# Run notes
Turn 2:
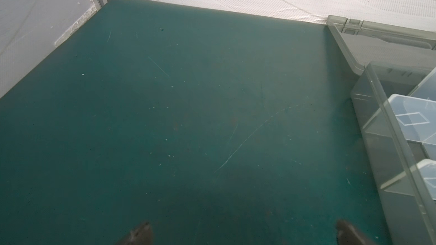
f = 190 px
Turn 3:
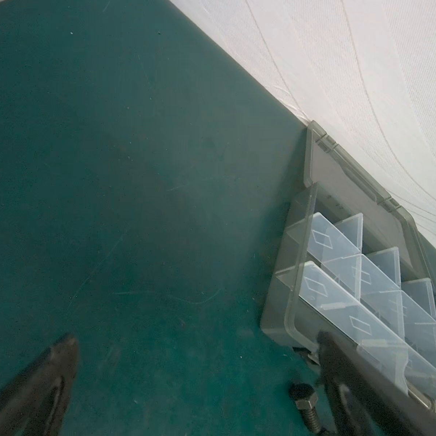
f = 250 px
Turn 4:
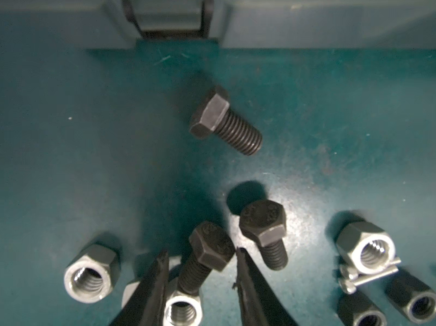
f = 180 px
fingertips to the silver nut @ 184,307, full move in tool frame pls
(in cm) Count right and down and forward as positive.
(-1.0, +3.4, -0.2)
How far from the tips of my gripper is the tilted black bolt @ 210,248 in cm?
1.3
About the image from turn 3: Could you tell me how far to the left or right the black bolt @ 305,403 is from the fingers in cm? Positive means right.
+10.1
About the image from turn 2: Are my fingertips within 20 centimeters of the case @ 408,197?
Yes.
